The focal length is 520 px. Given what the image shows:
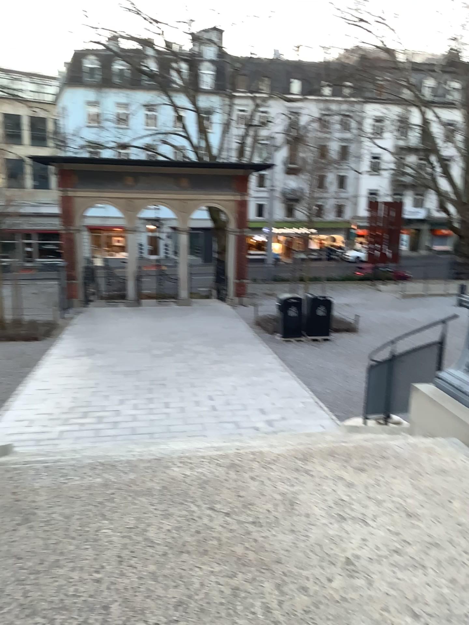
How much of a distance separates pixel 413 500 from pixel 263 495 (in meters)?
0.82

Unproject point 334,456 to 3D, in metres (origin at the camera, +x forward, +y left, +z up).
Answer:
(3.35, -0.65, -0.98)

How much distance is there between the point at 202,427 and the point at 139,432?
479 mm

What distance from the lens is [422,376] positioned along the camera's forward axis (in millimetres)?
4535

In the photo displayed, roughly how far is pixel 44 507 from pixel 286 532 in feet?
4.17

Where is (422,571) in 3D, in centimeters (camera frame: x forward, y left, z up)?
(230, -84, -118)

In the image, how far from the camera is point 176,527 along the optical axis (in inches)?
102

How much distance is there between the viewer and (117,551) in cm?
238

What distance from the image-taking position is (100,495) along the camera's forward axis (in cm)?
285

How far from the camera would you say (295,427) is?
4.08 meters

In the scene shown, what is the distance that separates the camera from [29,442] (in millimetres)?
3547

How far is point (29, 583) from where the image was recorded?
7.17 feet

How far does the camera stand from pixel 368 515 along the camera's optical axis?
272 cm

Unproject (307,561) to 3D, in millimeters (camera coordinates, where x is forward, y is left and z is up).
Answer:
(2346, -336, -1158)

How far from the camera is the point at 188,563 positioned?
2318 mm

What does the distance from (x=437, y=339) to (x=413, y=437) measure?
1.28 m
